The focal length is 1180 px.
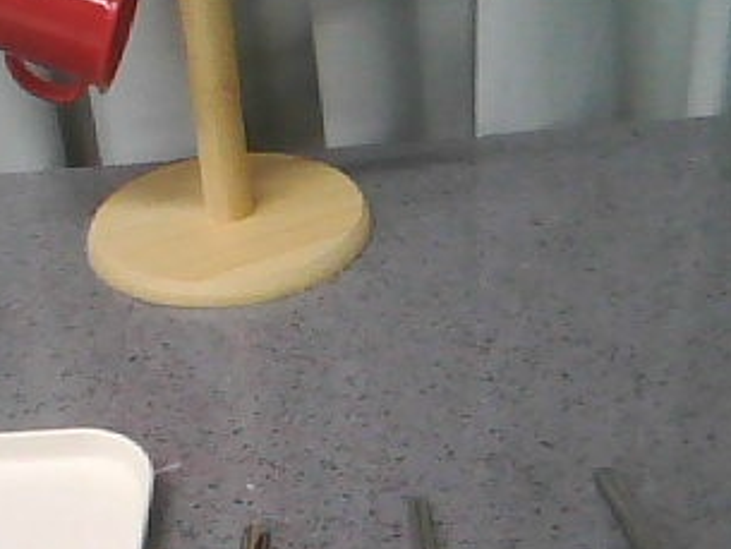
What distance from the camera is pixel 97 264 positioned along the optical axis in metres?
0.592

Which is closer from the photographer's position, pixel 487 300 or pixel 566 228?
pixel 487 300

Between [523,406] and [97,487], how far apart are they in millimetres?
174

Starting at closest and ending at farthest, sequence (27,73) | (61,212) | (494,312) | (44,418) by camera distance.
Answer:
(44,418), (494,312), (27,73), (61,212)

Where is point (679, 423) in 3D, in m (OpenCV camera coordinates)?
(0.121, 0.058, 0.472)

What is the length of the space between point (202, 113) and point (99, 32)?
7.6 cm

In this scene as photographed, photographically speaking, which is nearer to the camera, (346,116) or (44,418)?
(44,418)

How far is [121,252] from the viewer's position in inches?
23.15

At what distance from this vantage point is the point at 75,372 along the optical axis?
51.9 centimetres

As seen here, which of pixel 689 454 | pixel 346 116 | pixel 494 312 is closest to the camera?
pixel 689 454

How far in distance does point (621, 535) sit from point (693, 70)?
0.372m

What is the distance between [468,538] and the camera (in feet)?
1.382

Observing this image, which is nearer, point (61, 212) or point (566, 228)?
point (566, 228)

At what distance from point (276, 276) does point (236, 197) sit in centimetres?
6.3

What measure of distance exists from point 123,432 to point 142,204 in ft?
0.606

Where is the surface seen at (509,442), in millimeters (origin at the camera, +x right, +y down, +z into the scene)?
(56, 66, 466)

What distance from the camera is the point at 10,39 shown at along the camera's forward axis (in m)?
0.541

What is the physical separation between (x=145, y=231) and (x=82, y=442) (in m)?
0.173

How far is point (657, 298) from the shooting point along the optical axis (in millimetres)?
549

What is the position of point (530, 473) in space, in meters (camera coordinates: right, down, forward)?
(0.062, 0.075, 0.450)

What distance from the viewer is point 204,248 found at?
1.929ft

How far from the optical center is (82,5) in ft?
1.717

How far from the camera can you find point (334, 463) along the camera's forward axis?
0.459 m
